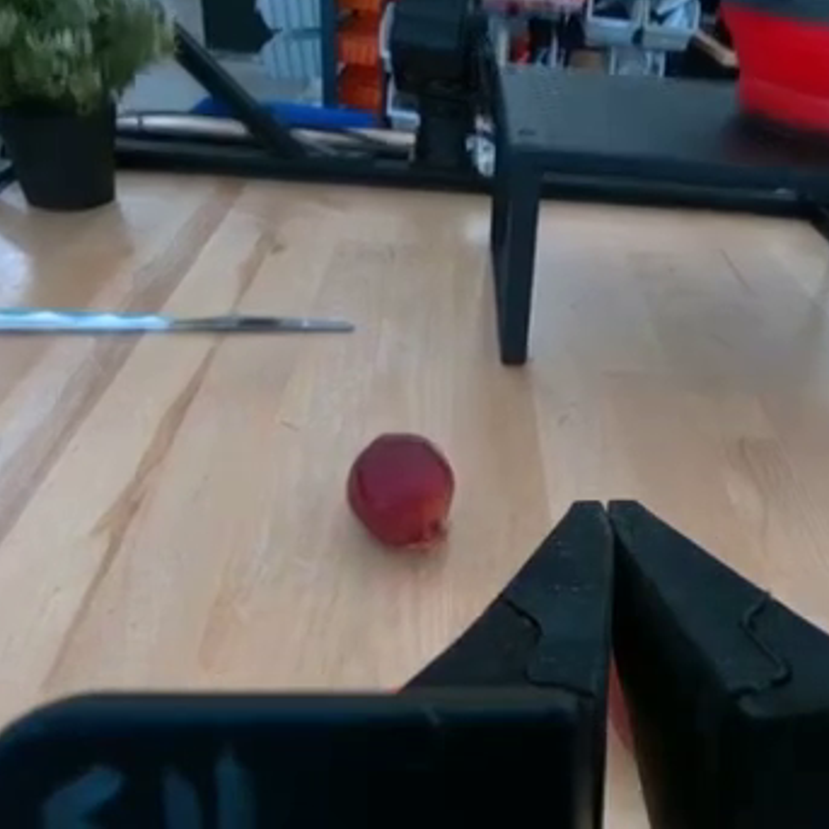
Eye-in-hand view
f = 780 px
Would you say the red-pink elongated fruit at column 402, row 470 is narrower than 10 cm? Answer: yes
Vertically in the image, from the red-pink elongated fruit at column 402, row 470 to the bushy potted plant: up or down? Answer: up
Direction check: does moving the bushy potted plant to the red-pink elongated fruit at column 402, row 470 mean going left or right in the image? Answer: right
